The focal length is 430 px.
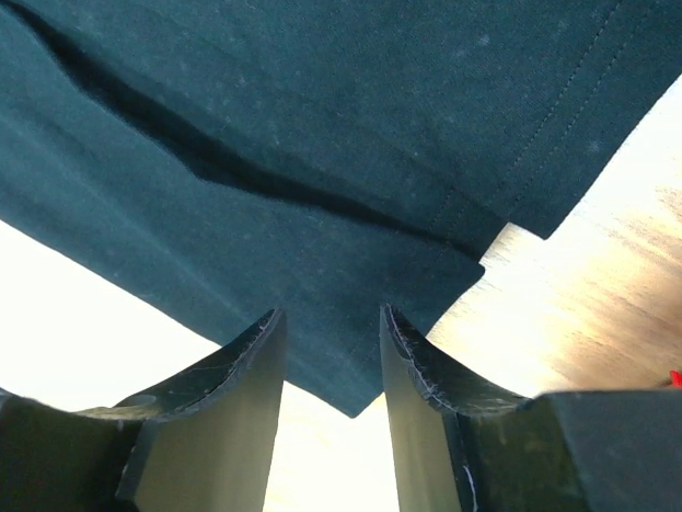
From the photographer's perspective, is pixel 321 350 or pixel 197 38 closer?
pixel 197 38

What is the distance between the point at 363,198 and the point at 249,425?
0.088 m

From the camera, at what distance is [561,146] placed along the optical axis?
0.119 meters

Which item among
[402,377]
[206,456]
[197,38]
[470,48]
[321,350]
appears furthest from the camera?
[321,350]

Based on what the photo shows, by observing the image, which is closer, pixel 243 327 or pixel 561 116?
pixel 561 116

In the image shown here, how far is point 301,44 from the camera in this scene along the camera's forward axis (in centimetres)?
12.8

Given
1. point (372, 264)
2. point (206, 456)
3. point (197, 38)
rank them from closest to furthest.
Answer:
point (206, 456) → point (197, 38) → point (372, 264)

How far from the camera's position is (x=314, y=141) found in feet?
0.483

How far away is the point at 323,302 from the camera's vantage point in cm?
19.5

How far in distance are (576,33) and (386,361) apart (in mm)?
99

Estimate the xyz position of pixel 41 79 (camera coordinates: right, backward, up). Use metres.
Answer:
(-0.111, -0.160, 0.065)

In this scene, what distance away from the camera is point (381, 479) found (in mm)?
266

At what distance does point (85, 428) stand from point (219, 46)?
0.127 m

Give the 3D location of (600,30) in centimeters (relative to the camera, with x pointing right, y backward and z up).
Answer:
(6.3, -10.4, 5.5)

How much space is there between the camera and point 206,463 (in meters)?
0.066

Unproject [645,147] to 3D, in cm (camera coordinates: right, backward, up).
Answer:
(8.5, -11.9, 3.0)

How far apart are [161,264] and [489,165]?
0.484 feet

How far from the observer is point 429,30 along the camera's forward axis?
0.116 meters

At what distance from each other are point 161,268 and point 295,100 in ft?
0.344

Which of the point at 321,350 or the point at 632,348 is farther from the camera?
the point at 321,350

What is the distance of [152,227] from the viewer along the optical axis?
0.184m

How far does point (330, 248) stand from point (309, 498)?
0.740 ft

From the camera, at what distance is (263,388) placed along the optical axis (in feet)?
0.351
